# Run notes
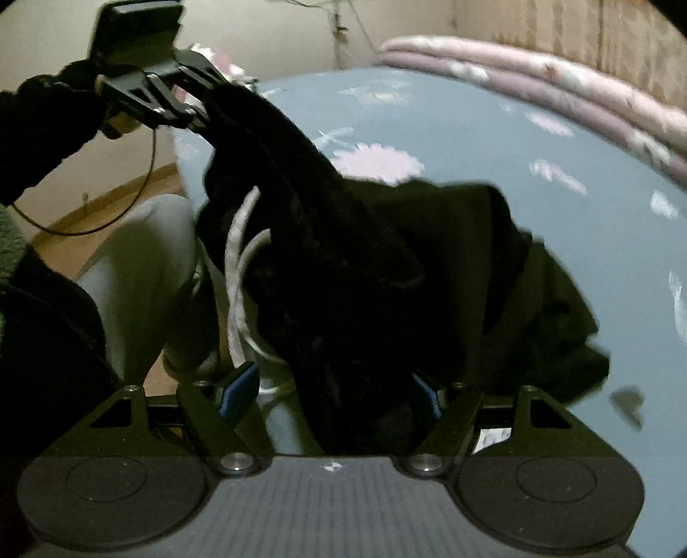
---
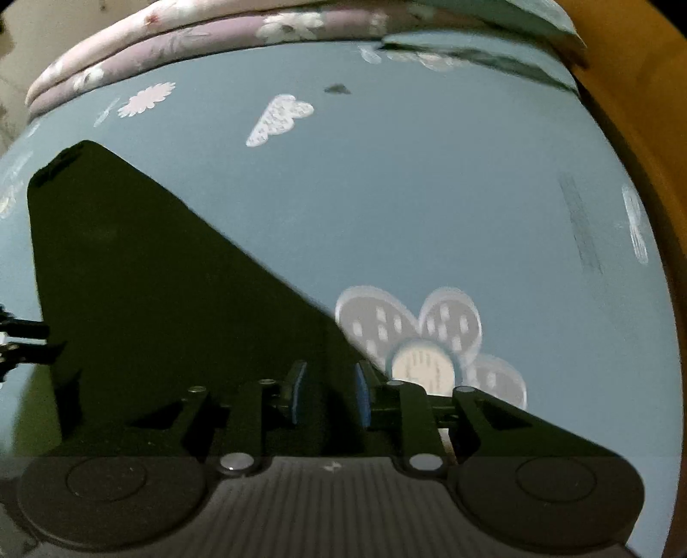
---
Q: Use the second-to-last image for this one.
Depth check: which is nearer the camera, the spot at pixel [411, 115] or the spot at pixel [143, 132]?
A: the spot at pixel [411, 115]
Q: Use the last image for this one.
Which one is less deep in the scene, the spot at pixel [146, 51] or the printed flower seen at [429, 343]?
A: the printed flower seen at [429, 343]
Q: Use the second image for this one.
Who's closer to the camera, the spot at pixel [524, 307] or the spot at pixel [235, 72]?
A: the spot at pixel [524, 307]
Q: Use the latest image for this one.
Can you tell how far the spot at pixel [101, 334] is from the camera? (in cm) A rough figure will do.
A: ~20 cm
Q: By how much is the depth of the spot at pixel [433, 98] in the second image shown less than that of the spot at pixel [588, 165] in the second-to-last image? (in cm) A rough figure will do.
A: 10 cm
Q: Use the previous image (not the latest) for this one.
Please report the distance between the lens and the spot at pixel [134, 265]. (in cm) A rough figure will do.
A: ~36 cm
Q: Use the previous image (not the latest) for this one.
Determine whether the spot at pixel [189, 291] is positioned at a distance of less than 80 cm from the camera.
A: yes
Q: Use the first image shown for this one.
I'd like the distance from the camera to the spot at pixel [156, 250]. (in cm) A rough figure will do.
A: ~40 cm
